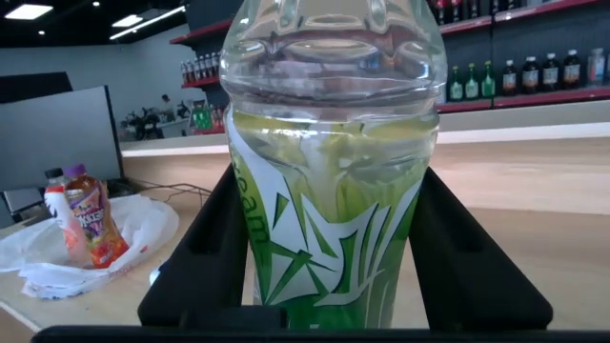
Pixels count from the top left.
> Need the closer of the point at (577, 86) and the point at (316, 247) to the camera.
point at (316, 247)
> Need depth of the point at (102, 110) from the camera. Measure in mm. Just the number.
961
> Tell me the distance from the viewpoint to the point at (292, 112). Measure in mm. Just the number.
84
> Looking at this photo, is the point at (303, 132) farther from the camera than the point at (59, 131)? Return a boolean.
false
